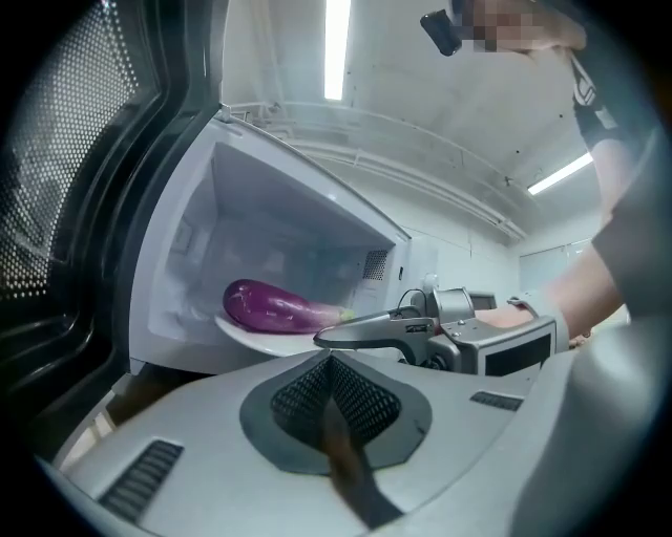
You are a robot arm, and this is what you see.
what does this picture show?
A wrist-camera view of a gripper at an open microwave with a purple eggplant on a white plate.
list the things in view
eggplant, white plate, open microwave, gripper, person's arms, ceiling lights
Tell me if the purple eggplant at [276, 307] is beyond 220mm from the camera. Return a boolean.
False
Depth estimate for the surface at [347, 291], please. (in mm)
319mm.
Looking at this photo, what's the depth of the surface at [449, 248]? (in mm)
2337mm.
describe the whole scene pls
A fisheye camera looks over a grey gripper toward an open microwave, where a purple eggplant rests on a white plate. A person's arms come in from the right, one hand raised with a dark object near it. The room behind is white, with pipes and bright light strips along the ceiling.
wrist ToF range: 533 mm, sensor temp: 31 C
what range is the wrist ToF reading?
The wrist ToF reads 533 mm.
